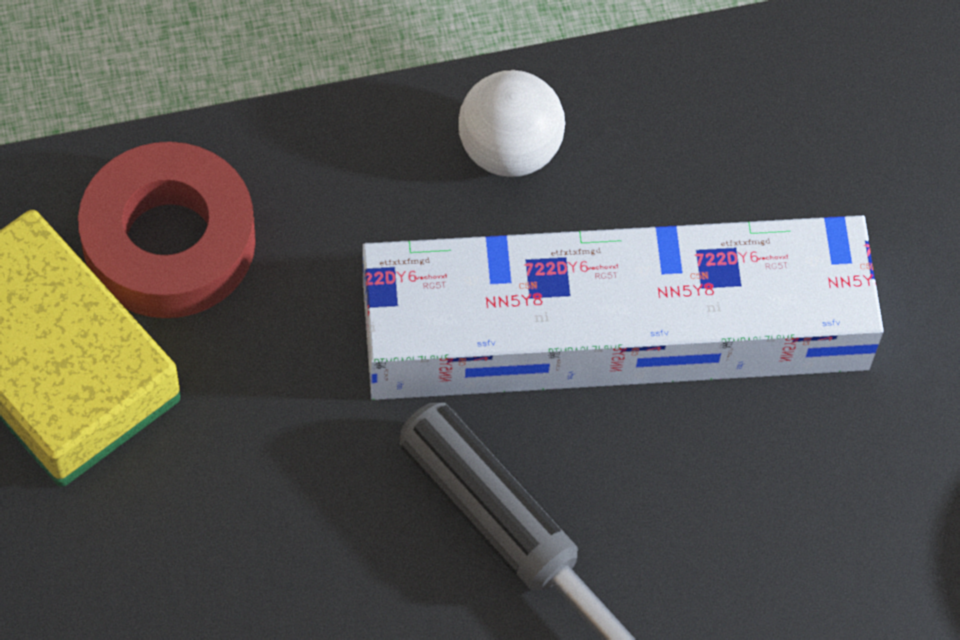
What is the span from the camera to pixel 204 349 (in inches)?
40.40

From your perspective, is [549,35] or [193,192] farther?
[549,35]

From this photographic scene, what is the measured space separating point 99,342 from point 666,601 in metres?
0.222

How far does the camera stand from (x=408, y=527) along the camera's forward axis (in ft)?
3.271

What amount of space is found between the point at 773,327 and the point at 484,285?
0.344 feet

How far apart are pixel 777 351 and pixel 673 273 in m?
0.047

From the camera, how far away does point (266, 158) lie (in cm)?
106.3

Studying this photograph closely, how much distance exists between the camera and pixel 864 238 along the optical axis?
1.019m

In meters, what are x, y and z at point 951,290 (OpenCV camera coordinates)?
(0.177, -0.011, 1.048)

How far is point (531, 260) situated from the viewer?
101.0 cm

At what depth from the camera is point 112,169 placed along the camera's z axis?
3.403ft

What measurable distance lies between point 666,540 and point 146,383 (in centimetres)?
19.4

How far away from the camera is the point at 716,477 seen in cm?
101.0

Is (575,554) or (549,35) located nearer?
(575,554)

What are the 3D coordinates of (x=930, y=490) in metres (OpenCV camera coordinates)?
(0.163, 0.062, 1.011)

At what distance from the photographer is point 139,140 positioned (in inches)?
41.93

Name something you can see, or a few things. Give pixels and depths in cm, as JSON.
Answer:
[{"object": "screwdriver", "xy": [501, 510], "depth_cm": 97.6}]
